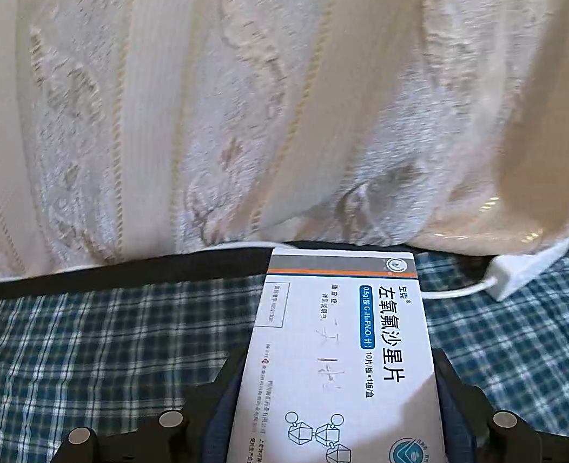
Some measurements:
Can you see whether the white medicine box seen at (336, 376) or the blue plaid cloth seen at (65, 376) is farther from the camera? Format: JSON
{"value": "blue plaid cloth"}
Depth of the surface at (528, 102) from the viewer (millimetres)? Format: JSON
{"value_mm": 286}
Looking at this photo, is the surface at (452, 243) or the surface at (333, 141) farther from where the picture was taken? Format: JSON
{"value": "surface at (452, 243)"}
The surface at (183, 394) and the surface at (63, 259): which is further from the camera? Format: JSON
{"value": "surface at (63, 259)"}
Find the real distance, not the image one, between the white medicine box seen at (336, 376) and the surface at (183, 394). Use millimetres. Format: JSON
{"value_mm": 186}
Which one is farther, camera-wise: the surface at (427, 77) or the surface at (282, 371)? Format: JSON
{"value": "surface at (427, 77)"}
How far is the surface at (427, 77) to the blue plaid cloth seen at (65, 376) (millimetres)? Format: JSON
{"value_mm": 381}
